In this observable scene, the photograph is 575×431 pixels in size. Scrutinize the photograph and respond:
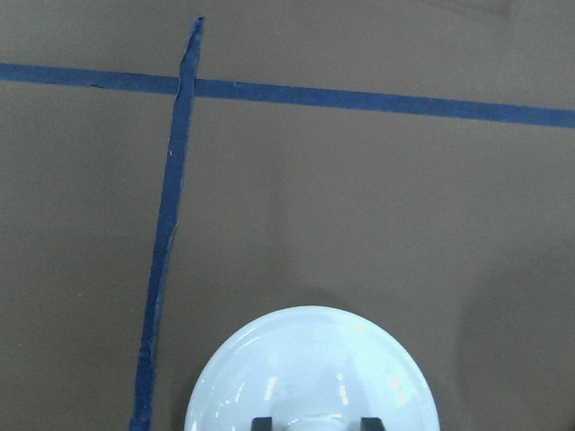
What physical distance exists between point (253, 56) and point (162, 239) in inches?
4.29

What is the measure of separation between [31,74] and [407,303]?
23.5 cm

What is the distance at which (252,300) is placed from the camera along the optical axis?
0.224 meters

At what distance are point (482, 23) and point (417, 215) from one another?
0.114 metres

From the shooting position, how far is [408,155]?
23.3 centimetres

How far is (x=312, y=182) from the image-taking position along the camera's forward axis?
9.07 inches

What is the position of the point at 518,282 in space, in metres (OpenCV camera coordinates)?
(0.101, 0.035, 0.228)

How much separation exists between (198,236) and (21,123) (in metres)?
0.114

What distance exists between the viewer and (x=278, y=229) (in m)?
0.228

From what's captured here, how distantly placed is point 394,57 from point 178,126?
12.2cm

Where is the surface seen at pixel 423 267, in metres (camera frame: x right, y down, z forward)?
(0.051, 0.027, 0.228)

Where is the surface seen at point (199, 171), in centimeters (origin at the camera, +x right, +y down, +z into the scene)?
(-6.6, -2.3, 23.0)

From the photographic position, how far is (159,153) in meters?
0.232

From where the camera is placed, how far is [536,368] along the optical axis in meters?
0.223

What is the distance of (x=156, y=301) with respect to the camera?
223 millimetres

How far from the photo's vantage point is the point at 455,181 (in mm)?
232

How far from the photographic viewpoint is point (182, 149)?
0.759ft

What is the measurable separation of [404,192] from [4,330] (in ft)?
0.710
